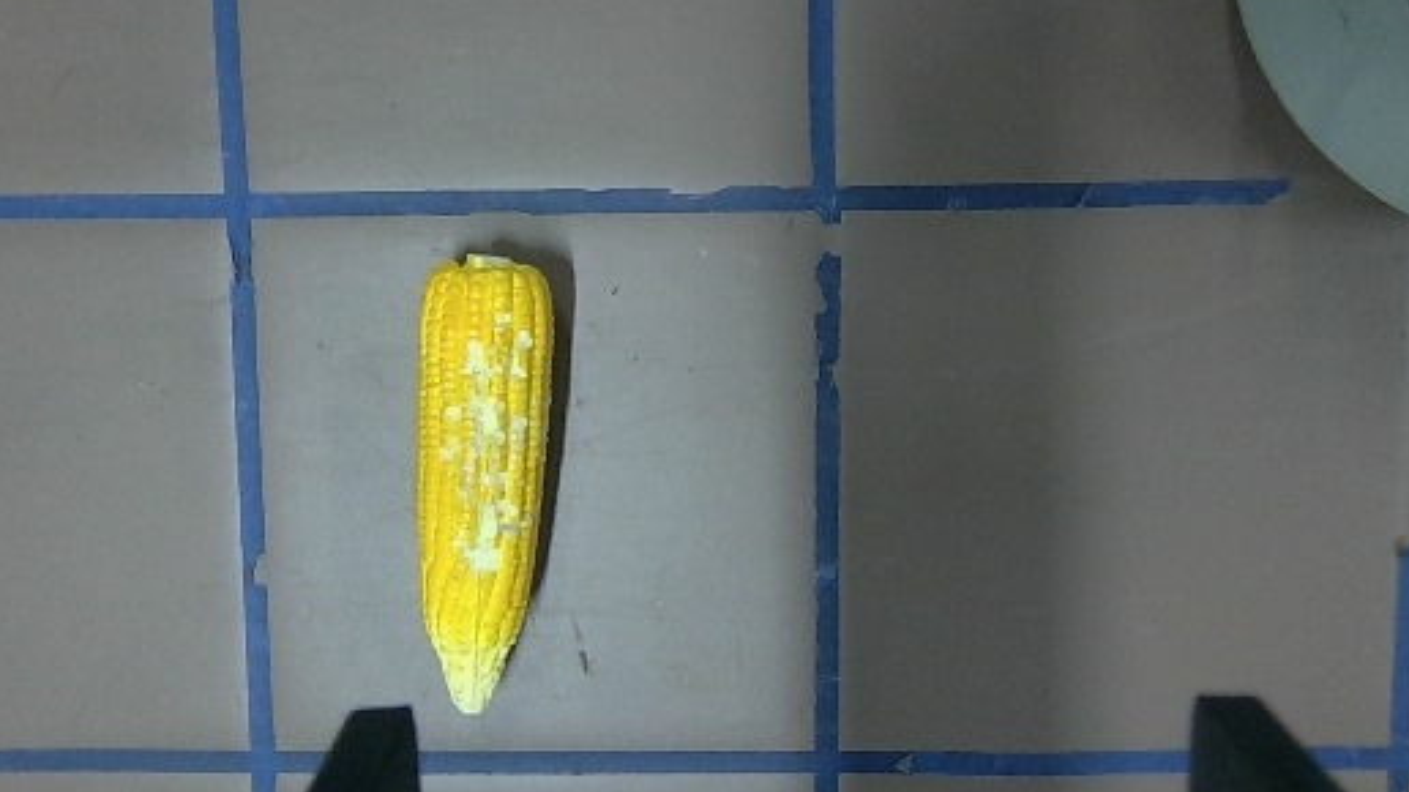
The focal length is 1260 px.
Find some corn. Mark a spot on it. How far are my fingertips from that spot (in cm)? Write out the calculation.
Where the fingertips would meet: pixel (793, 731), depth ≈ 16.0 cm
Corn: pixel (484, 307), depth ≈ 48.0 cm
Forward = object depth - fingertip depth = 48.0 - 16.0 = 32.0 cm
Right of the fingertips ≈ -9.4 cm
Down from the fingertips ≈ -4.5 cm
Distance = √(forward² + right² + down²) = √(32.0² + (-9.4)² + (-4.5)²) = 33.7 cm
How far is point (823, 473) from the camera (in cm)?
52.4
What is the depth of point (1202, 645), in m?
0.53
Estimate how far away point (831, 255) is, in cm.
51.5
